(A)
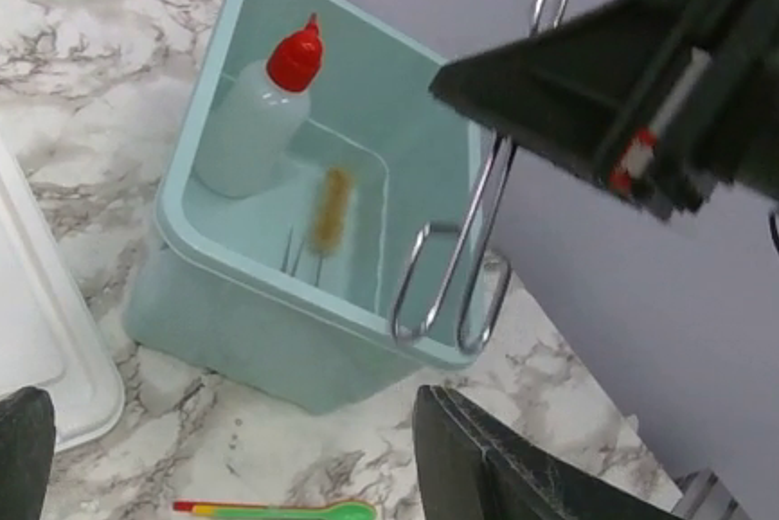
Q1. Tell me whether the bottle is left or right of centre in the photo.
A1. left

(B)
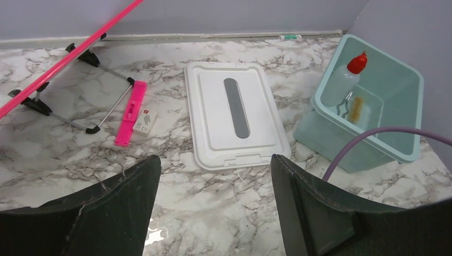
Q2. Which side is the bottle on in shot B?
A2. right

